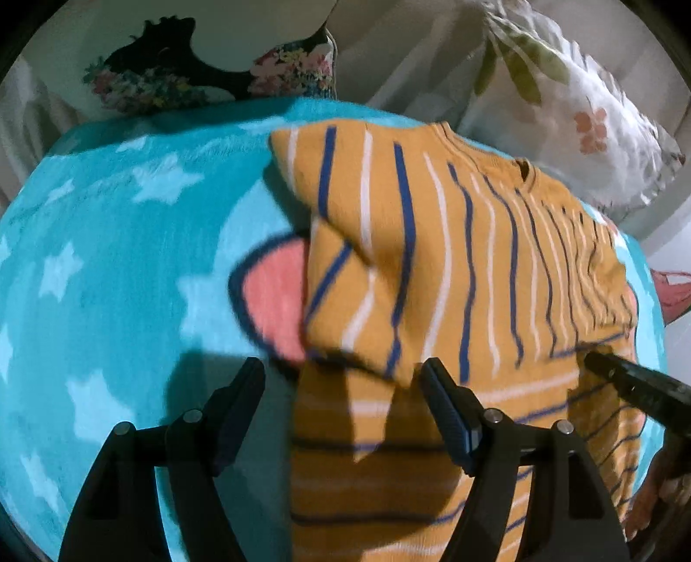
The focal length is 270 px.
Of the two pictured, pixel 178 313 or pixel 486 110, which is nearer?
pixel 178 313

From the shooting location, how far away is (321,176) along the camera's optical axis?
0.124 metres

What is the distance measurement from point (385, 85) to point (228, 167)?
0.731 ft

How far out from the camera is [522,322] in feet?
0.469

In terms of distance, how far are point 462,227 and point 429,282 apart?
0.041 m

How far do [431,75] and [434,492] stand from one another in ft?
1.261

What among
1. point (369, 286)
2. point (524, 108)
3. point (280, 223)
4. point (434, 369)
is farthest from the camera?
point (524, 108)

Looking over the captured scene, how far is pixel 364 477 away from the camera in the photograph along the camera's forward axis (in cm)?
10.3

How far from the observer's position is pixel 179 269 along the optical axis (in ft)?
0.446

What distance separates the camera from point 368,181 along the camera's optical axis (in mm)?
123

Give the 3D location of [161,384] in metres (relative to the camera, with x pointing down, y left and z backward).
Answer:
(0.052, 0.095, -0.107)

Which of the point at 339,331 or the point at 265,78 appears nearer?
the point at 339,331

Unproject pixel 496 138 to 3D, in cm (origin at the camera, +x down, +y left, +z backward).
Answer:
(-18.3, -19.2, -26.6)

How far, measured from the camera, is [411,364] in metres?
0.119

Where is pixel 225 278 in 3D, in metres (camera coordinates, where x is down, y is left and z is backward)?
(-0.002, 0.067, -0.140)

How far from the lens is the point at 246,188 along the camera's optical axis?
0.169 metres

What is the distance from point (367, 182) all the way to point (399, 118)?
190 millimetres

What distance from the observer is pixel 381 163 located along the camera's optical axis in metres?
0.129

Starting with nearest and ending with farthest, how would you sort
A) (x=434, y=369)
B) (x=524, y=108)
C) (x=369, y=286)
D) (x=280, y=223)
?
(x=434, y=369)
(x=369, y=286)
(x=280, y=223)
(x=524, y=108)

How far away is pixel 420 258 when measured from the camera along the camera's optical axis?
12.1 cm

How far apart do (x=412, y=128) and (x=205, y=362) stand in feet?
0.814

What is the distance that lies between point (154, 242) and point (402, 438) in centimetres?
18.3

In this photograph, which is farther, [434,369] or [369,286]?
[369,286]
